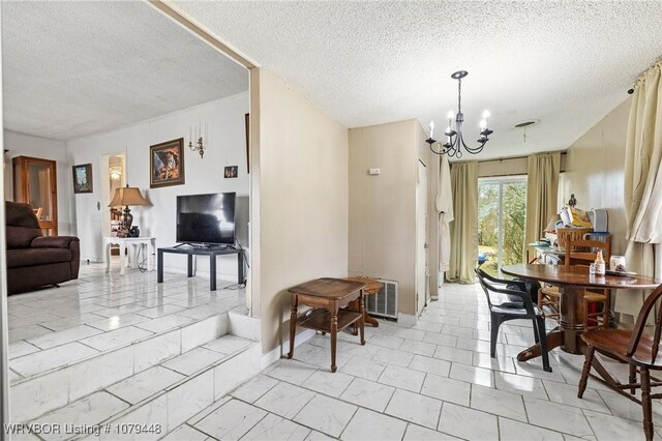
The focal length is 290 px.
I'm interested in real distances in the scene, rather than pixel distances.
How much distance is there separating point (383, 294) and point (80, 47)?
3.86 meters

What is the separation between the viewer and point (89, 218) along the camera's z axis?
5387 mm

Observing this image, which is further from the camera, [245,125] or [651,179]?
[245,125]

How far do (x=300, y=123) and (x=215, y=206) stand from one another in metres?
1.59

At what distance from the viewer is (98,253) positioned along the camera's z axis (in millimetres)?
5332

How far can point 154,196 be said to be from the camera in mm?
4504

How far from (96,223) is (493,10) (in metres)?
6.48

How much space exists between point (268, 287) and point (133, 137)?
390 centimetres

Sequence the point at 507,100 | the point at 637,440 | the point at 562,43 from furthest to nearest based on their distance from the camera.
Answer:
1. the point at 507,100
2. the point at 562,43
3. the point at 637,440

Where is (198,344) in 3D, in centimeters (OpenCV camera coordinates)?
(-106, 99, 233)

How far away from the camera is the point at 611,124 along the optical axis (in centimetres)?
337

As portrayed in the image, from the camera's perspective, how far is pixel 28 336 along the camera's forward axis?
1.96 meters

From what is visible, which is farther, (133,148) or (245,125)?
(133,148)

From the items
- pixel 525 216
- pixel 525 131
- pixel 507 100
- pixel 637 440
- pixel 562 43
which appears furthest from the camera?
pixel 525 216

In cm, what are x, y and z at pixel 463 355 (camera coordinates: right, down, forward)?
(124, 126, 271)

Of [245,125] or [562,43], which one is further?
[245,125]

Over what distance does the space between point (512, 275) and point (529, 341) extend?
3.43 feet

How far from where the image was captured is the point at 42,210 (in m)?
5.33

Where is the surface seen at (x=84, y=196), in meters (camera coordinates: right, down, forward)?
(-4.59, -0.45, 5.43)

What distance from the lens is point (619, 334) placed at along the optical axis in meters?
2.04

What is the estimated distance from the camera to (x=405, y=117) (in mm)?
3467

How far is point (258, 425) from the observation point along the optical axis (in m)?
1.79

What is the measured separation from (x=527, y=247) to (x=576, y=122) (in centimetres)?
254
